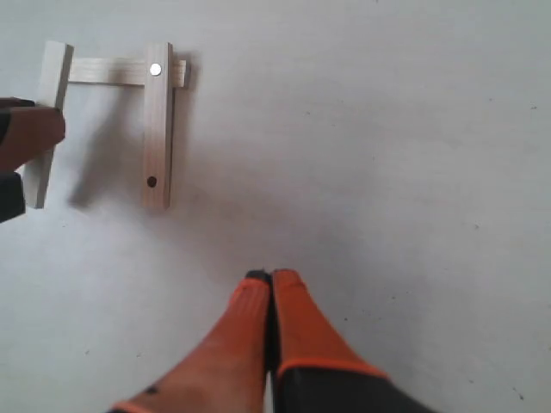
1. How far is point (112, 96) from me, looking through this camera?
approximately 30.5 cm
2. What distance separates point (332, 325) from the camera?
approximately 24.7 cm
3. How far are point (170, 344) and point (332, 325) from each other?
approximately 10.8 cm
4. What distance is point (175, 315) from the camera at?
approximately 27.7 cm
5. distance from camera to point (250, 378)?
approximately 6.8 cm
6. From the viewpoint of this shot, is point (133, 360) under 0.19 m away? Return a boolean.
false
